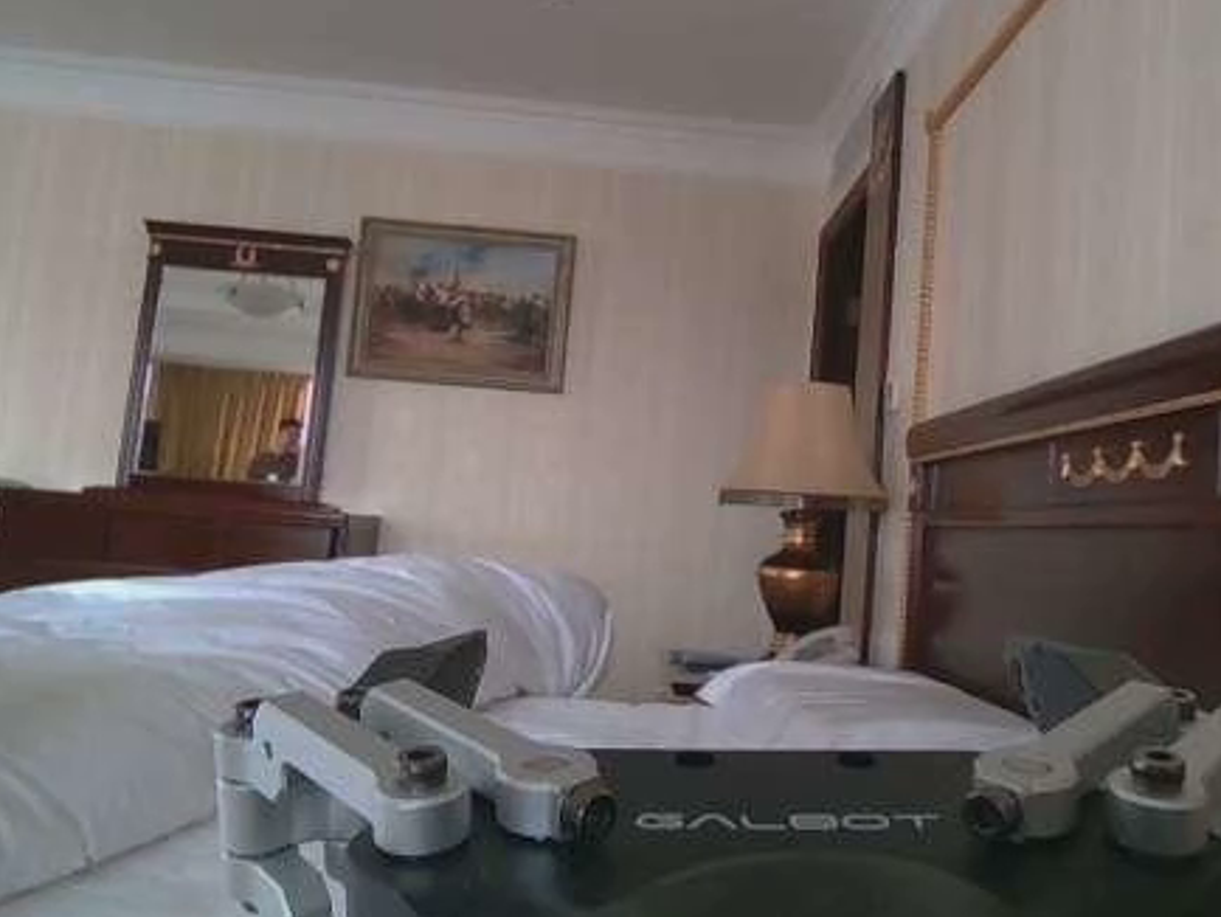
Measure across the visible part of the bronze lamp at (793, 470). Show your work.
Real size ≈ 53.1 cm
Edges: (768, 395), (837, 597)
Apparent size = √((837 - 768)² + (597 - 395)²) = 213 px
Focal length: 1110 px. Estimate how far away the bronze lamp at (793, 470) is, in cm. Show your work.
Depth = focal length × real size / apparent size = 1110 × 53.1 / 213 = 276.7 cm
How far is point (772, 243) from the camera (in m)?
4.111
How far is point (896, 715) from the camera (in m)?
1.525
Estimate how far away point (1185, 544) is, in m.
1.241
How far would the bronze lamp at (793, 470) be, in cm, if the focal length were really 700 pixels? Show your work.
Depth = focal length × real size / apparent size = 700 × 53.1 / 213 = 174.5 cm
